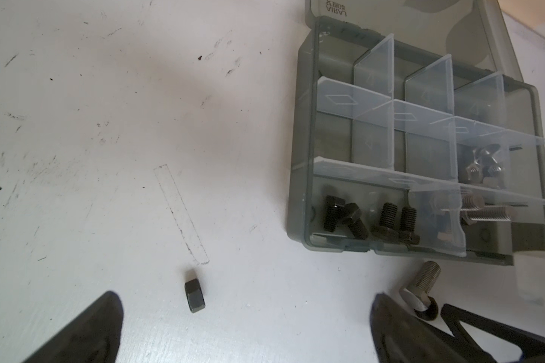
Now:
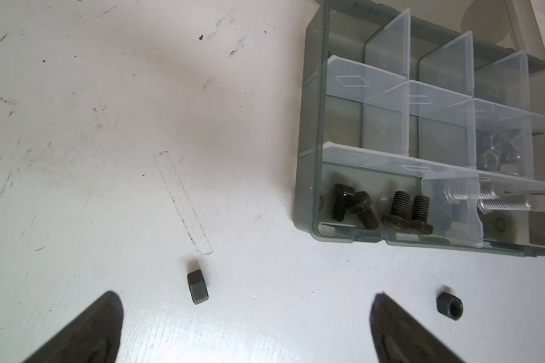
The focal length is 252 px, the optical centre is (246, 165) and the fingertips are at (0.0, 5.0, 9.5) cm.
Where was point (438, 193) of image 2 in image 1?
[424, 205]
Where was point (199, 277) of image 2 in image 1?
[196, 286]
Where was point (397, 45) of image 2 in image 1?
[382, 66]
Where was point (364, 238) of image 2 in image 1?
[354, 248]
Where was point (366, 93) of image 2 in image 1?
[354, 110]
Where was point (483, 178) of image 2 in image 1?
[465, 191]
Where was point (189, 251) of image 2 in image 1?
[187, 261]
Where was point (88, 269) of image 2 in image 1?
[88, 278]
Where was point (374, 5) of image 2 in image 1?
[361, 30]
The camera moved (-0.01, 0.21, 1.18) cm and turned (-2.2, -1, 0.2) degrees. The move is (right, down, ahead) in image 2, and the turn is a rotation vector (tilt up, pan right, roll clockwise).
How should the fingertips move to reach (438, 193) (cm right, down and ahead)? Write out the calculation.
In image 1: (424, 205)
Lens distortion: small
Without the rotation = (424, 205) rotated by (2.2, 1, -0.2) degrees = (430, 195)
Parallax in x = 430 - 438 = -8 px, too small to triangulate
Estimated depth ≈ 25.3 cm
Right of the camera = (x - centre x) × depth / focal length = (438 - 246) × 25.3 / 252 = 19.3 cm
Down from the camera = (y - centre y) × depth / focal length = (193 - 165) × 25.3 / 252 = 2.8 cm
Offset = (right, down, depth) - fingertips = (19.3, 2.8, 25.3) - (0.0, 5.0, 9.5) = (19.3, -2.2, 15.8) cm
Between the fingers? no
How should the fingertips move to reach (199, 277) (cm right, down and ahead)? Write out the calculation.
In image 1: (196, 286)
Lens distortion: small
Without the rotation = (196, 286) rotated by (2.2, 1, -0.2) degrees = (202, 274)
Parallax in x = 202 - 199 = 3 px, too small to triangulate
Estimated depth ≈ 19.7 cm
Right of the camera ≈ -3.7 cm
Down from the camera ≈ 8.2 cm
Offset = (right, down, depth) - fingertips = (-3.7, 8.2, 19.7) - (0.0, 5.0, 9.5) = (-3.7, 3.2, 10.2) cm
Between the fingers? no
